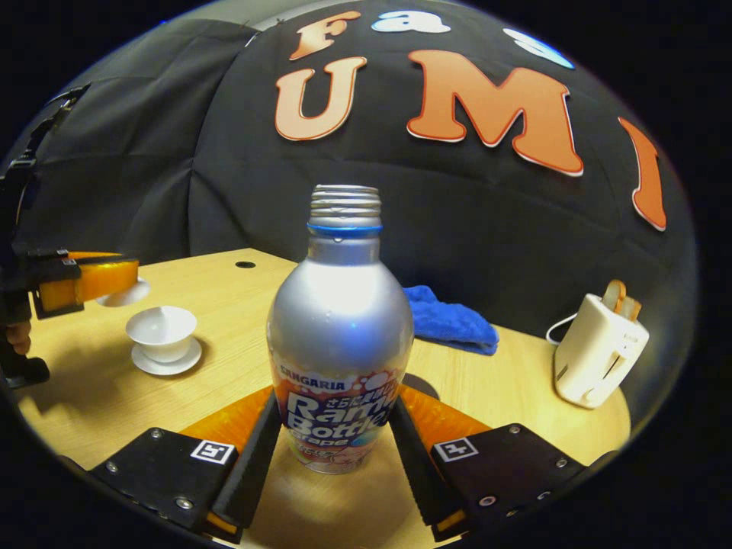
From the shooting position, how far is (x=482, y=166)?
357mm

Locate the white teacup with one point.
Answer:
(162, 333)

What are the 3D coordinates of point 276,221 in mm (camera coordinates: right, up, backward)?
(-220, 152, -565)

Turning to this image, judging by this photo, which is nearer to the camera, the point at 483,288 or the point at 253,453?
the point at 253,453

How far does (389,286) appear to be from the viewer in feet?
0.298

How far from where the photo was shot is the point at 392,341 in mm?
84

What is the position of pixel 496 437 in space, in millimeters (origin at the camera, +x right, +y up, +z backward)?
(57, -73, -67)

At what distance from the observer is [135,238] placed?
22.29 inches

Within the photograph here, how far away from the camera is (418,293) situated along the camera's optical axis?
456 millimetres

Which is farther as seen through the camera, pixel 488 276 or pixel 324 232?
pixel 488 276

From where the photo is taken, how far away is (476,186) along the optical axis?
37.8 cm

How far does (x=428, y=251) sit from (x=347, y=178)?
0.234 metres

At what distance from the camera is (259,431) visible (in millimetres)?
80

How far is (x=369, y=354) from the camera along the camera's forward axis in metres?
0.079

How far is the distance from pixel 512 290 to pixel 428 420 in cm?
42.2

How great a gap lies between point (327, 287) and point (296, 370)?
0.037m

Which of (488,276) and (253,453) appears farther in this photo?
(488,276)

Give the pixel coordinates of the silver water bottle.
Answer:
(338, 328)
